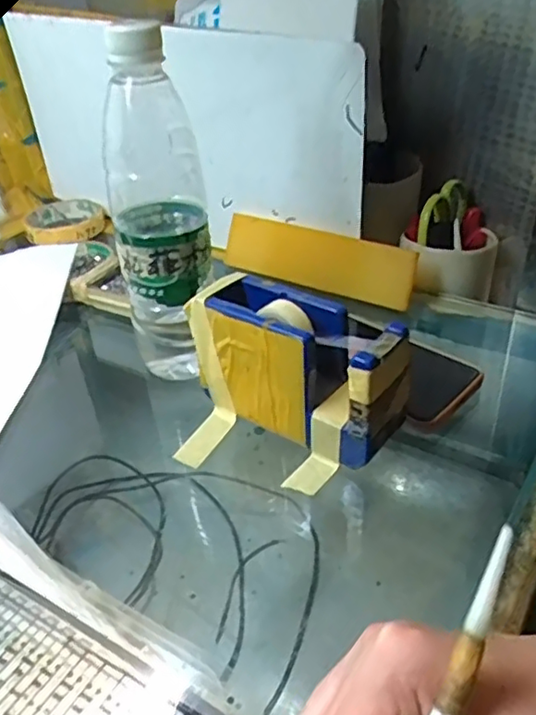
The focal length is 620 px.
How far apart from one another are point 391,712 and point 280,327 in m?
0.205

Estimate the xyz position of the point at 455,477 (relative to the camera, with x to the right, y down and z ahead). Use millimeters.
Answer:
(179, 115, 585)

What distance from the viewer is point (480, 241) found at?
59.2 centimetres

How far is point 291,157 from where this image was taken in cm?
54.0

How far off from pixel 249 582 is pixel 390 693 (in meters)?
0.320

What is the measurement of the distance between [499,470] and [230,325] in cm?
35.4

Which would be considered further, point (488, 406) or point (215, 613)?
point (488, 406)

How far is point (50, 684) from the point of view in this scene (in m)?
0.264

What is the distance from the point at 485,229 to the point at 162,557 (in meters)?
0.422

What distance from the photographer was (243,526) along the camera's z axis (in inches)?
21.91

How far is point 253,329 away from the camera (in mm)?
359

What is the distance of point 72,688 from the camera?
0.859 feet

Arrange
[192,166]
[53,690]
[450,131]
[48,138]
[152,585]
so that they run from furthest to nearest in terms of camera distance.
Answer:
1. [48,138]
2. [450,131]
3. [152,585]
4. [192,166]
5. [53,690]

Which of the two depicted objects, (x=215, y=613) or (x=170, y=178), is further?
(x=215, y=613)

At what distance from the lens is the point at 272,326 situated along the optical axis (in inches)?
13.87

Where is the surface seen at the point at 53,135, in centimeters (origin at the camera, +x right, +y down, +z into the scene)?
(-24.7, -25.5, 71.2)

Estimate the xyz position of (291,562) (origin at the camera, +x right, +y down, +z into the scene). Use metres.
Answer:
(0.020, 0.175, 0.523)

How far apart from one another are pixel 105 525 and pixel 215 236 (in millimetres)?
308

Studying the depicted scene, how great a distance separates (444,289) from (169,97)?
29.2 cm

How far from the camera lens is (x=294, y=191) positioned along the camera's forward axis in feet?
1.827

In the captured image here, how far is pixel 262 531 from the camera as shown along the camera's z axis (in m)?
0.551

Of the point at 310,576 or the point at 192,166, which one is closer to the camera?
the point at 192,166

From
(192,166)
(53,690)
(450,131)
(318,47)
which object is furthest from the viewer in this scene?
(450,131)
